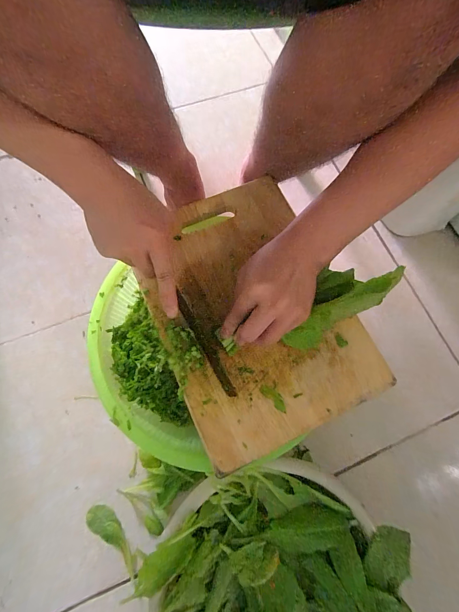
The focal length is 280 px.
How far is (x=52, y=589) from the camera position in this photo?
0.385 meters

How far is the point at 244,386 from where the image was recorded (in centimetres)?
33.4

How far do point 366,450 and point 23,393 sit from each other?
1.857 feet

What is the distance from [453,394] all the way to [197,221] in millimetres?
514

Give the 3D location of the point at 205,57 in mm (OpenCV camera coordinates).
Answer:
(-60, -634, 705)

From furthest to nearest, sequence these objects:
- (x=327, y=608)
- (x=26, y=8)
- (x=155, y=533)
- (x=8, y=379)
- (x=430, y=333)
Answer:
(x=430, y=333)
(x=8, y=379)
(x=155, y=533)
(x=327, y=608)
(x=26, y=8)

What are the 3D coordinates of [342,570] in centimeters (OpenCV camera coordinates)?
(12.9, 30.3, 31.6)

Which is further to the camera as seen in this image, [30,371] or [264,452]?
[30,371]

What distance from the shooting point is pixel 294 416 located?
0.325 meters

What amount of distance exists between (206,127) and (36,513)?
773 millimetres

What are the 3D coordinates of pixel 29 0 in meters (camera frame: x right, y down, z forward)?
(-0.162, -0.247, 0.224)

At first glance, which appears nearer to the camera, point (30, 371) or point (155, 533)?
point (155, 533)

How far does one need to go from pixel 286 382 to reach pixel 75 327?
37.4cm

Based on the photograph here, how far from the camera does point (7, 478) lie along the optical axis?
1.370 feet

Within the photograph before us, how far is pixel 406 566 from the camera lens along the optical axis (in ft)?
1.017

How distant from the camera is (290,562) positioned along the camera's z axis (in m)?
0.322

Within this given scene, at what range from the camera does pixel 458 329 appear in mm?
516

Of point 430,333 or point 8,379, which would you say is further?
point 430,333

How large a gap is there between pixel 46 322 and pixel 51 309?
0.082 feet

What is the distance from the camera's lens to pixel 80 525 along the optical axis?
40.4cm

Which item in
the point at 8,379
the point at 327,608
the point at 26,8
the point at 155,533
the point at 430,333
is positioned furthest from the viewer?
the point at 430,333

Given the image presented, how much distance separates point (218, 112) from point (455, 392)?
74.1cm

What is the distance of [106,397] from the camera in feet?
1.116
